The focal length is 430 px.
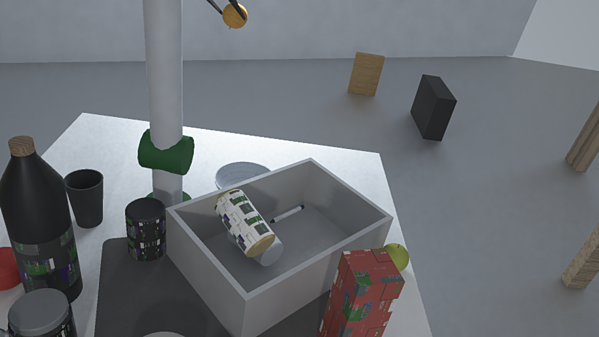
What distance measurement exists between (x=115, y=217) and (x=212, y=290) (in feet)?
1.083

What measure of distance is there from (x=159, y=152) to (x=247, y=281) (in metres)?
0.308

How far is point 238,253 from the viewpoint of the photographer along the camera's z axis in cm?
90.6

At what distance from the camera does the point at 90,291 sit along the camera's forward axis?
0.775 meters

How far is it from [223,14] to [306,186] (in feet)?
1.773

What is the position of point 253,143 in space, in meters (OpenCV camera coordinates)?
(-0.140, -0.075, 1.290)

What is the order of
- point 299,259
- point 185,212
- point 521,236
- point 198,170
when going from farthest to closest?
1. point 521,236
2. point 198,170
3. point 299,259
4. point 185,212

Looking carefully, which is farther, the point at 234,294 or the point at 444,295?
the point at 444,295

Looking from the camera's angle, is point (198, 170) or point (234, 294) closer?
point (234, 294)

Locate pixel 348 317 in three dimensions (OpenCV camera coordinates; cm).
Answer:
(7.3, 22.0, 63.4)

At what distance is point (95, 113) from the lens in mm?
2540

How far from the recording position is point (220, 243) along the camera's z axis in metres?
0.920

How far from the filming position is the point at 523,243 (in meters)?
2.146

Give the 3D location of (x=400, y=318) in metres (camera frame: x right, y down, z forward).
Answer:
(0.197, 0.292, 0.835)

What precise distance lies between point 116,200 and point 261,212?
332 mm

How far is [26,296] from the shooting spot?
2.025 ft

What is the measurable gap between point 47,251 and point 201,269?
0.244m

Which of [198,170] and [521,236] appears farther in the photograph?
[521,236]

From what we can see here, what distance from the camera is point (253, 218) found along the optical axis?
0.802m

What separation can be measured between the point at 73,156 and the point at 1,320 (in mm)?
491

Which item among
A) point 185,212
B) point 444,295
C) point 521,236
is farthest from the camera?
point 521,236

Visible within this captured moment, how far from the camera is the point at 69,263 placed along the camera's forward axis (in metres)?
0.709

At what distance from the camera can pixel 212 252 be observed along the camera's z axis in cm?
89.6
